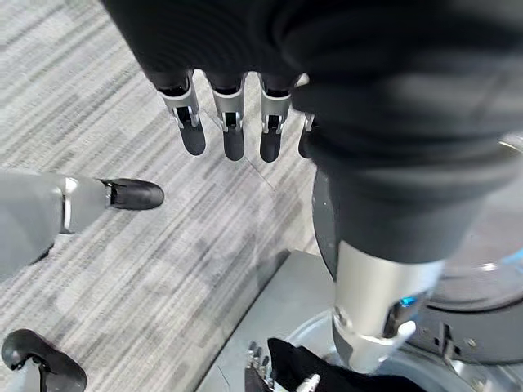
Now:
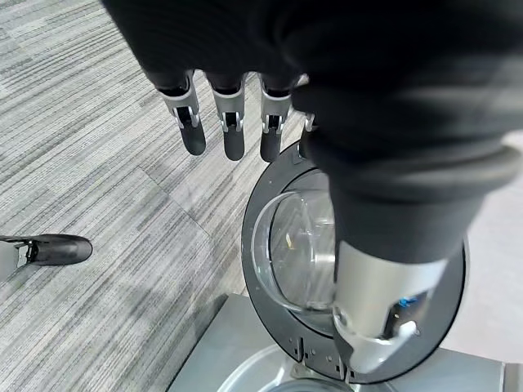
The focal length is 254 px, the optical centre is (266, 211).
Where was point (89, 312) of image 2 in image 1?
[163, 254]
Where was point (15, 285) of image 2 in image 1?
[99, 225]
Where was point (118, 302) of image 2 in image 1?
[189, 248]
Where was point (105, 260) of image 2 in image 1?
[176, 207]
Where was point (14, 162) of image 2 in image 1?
[87, 102]
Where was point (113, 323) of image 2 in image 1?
[184, 267]
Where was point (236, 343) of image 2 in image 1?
[301, 299]
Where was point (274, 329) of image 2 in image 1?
hidden
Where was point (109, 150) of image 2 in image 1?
hidden
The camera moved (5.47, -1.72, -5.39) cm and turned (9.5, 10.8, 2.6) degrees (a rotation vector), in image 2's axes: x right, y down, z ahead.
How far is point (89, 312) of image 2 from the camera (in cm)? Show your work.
In image 1: (163, 254)
Lens distortion: small
Without the rotation = (163, 254) rotated by (-9.5, -10.8, -2.6) degrees = (98, 313)
Disparity in x = 98 − 89 = 9 px, too small to triangulate
Depth by eye ≈ 56.1 cm
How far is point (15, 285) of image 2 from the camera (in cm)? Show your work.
In image 1: (99, 225)
Lens distortion: small
Without the rotation = (99, 225) rotated by (-9.5, -10.8, -2.6) degrees = (15, 285)
Disparity in x = 15 − 15 = 0 px, too small to triangulate
Depth by eye ≈ 48.9 cm
